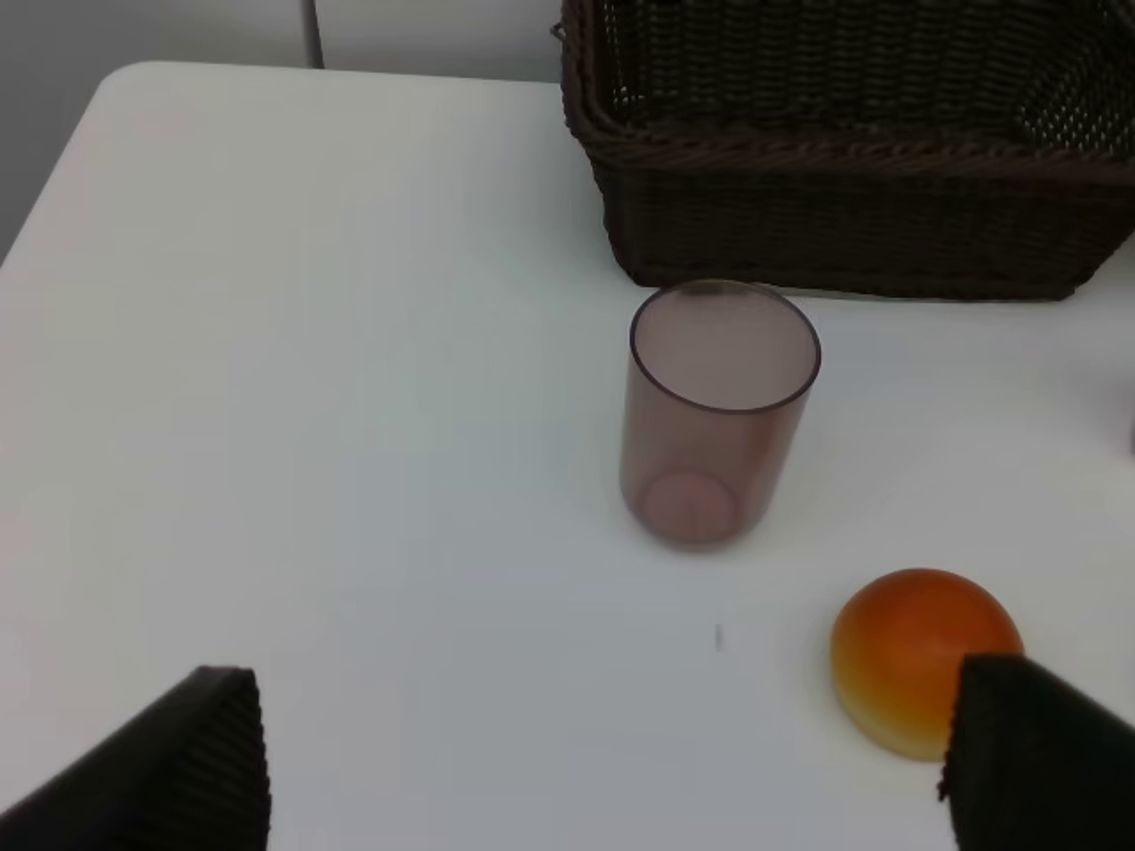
Q: Is a right pan the correct fix for the red-orange fruit at pixel (923, 658) being off-centre?
A: yes
Q: The red-orange fruit at pixel (923, 658) is not as close as the purple cup to which side edge of the photo, right or left?
A: left
Q: Which of the red-orange fruit at pixel (923, 658) or the purple cup leaves more empty space between itself and the top of the image?
A: the red-orange fruit
